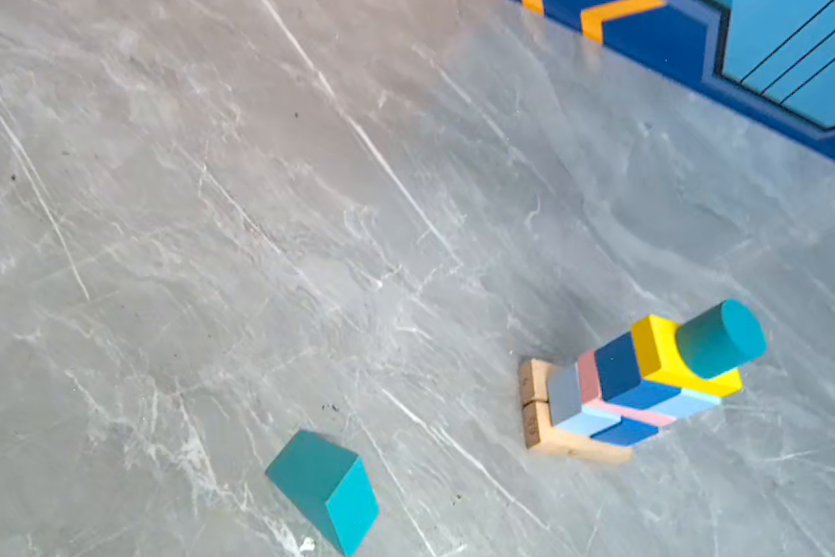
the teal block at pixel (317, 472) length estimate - 5.7 centimetres
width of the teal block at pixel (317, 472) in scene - 3.7 centimetres
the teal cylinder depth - 32.3 centimetres
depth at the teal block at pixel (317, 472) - 31.2 centimetres
